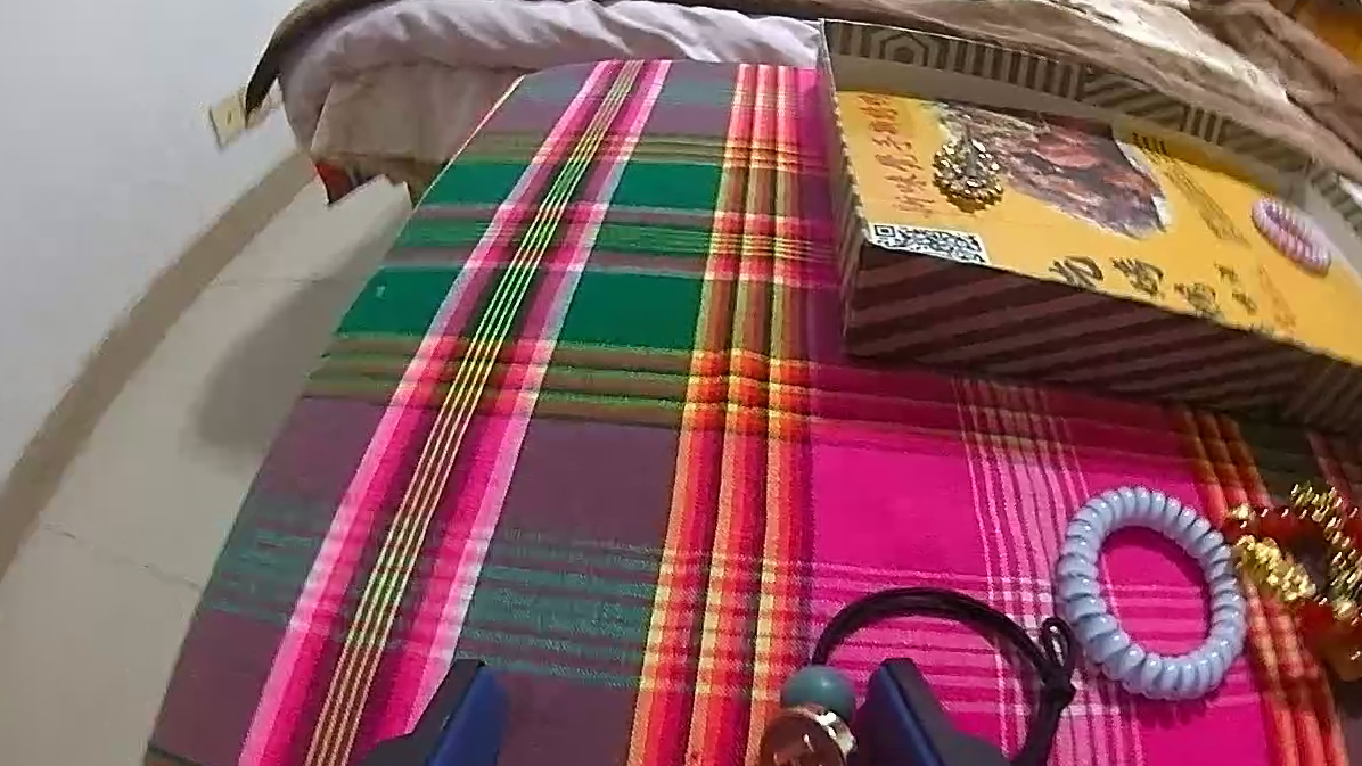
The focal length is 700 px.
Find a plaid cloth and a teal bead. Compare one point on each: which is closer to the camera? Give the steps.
Plaid cloth: at (590, 449), depth ≈ 16.1 cm
Teal bead: at (818, 685), depth ≈ 11.4 cm
Comparison: 11.4 < 16.1
Closer: teal bead
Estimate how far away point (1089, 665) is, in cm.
12.5
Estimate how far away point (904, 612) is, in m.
0.134
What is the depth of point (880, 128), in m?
0.272
